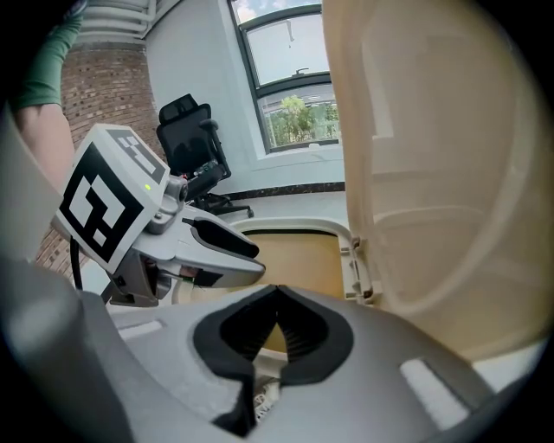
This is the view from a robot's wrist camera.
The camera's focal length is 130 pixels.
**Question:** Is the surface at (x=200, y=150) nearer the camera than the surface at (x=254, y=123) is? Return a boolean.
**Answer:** true

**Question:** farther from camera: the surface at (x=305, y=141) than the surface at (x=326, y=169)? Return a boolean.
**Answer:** true

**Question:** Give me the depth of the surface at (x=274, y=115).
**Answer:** 1112mm

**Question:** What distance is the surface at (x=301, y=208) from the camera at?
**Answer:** 1032mm

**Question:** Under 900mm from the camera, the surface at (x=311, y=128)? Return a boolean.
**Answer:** false

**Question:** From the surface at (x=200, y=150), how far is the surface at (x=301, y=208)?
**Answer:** 954mm

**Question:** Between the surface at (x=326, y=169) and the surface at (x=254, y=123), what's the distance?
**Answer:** 797mm

